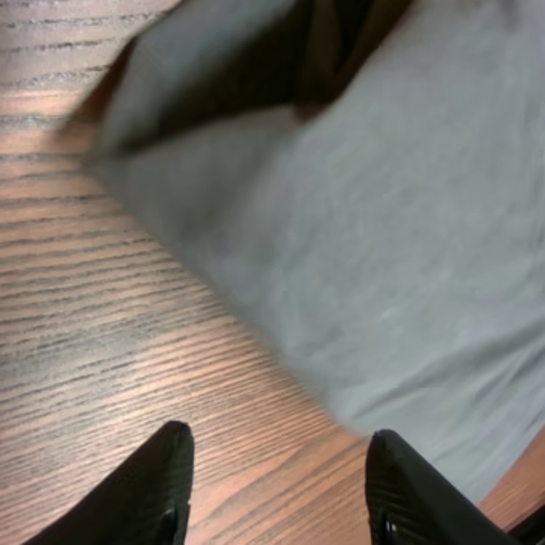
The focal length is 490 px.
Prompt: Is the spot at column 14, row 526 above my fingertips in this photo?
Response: no

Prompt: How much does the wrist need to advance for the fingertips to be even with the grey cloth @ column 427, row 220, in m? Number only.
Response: 0.137

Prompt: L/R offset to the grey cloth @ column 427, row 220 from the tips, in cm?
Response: right by 6.5

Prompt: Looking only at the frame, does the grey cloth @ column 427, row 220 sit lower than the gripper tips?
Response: no

